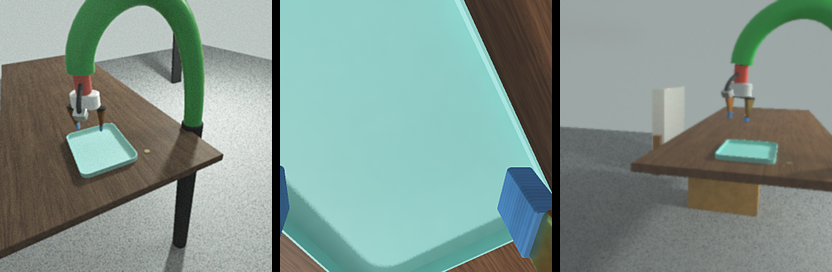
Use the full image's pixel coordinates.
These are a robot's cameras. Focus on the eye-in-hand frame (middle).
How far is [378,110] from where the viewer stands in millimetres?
225

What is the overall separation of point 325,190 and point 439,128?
0.104 m

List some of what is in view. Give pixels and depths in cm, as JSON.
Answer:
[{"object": "tray", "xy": [358, 113], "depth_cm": 22.4}]

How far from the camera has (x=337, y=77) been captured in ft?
0.680

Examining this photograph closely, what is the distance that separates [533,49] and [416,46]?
0.081 m

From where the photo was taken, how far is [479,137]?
0.251 m

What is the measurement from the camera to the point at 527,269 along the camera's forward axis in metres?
0.348

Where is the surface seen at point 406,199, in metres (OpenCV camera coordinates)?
(-0.008, 0.053, 0.271)

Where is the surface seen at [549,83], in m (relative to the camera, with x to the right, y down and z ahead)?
(0.095, -0.038, 0.241)

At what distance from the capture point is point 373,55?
20.5cm

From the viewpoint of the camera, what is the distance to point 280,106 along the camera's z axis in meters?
0.210

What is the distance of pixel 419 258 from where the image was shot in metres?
0.311

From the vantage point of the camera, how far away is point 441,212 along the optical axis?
285 millimetres
